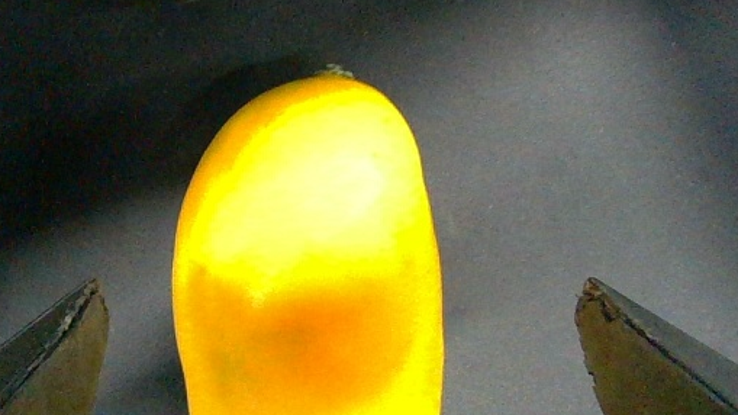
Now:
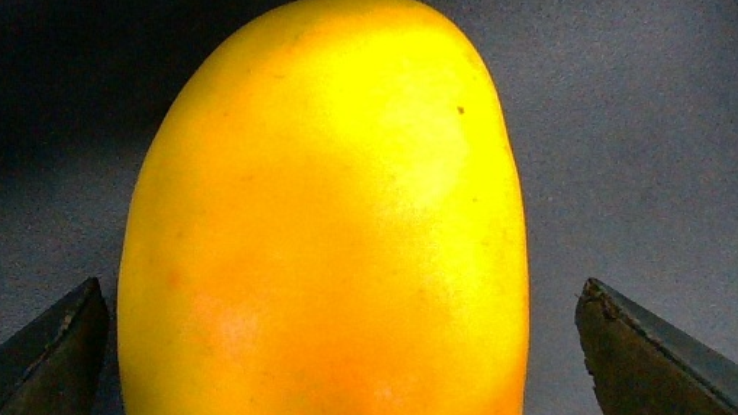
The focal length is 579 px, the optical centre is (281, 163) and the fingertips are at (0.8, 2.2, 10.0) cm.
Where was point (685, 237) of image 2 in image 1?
[605, 230]
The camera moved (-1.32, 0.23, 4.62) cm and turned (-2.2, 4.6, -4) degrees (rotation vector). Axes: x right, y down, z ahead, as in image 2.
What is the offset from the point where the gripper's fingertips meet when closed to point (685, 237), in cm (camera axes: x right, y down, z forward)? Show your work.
Match in image 1: (605, 230)
Lens distortion: small
With the camera's turn undone = (605, 230) rotated by (2.2, -4.6, 4) degrees = (541, 225)
Parallax in x = 541 - 685 = -144 px
Pixels from centre = 541 - 281 = 260 px
Depth = (focal length × move right - pixels from centre × move ahead) / parallax = (579 × (-1.32) - 260 × 4.62) / (-144) = (-764.28 - 1201.2) / (-144) = -1965.48 / (-144) = 13.6 cm
Right of the camera = (x - centre x) × depth / focal length = (685 - 281) × 13.6 / 579 = 9.5 cm
Down from the camera = (y - centre y) × depth / focal length = (237 - 163) × 13.6 / 579 = 1.7 cm
Offset = (right, down, depth) - fingertips = (9.5, 1.7, 13.6) - (0.8, 2.2, 10.0) = (8.7, -0.5, 3.6) cm
Between the fingers? no
